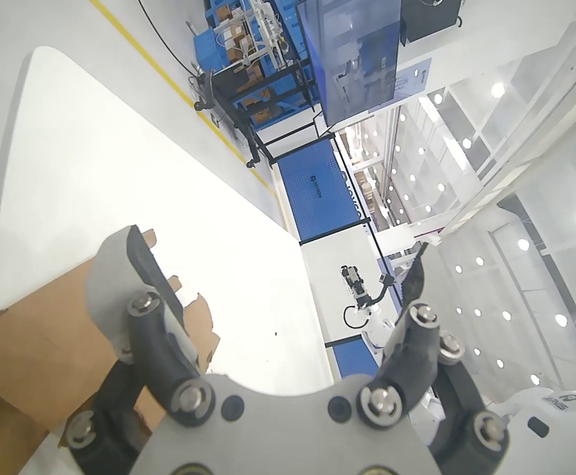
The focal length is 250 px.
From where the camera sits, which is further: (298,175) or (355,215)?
(298,175)

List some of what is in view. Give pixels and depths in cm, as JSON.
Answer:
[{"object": "carton", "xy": [35, 339], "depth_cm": 14.7}]

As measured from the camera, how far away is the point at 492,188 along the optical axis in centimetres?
459.5

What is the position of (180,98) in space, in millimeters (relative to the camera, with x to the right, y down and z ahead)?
(-802, -1035, 1808)

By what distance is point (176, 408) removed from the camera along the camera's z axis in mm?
56

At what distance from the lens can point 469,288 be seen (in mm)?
5927

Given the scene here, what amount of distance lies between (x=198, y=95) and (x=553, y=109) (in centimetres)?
490.3

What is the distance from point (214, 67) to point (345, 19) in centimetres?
142.4

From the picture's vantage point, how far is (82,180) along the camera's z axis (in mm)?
217

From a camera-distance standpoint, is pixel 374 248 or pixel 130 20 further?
pixel 374 248

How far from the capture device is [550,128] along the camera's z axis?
11.383 ft

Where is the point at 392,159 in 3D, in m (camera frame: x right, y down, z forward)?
(2.528, -1.902, 6.002)

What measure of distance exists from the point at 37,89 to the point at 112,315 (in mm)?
248

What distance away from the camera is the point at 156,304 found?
0.077 metres

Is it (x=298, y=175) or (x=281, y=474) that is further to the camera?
(x=298, y=175)

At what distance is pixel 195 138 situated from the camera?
1.858 m

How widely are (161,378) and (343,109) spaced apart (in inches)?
121.68

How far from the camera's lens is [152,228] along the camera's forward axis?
0.951 ft
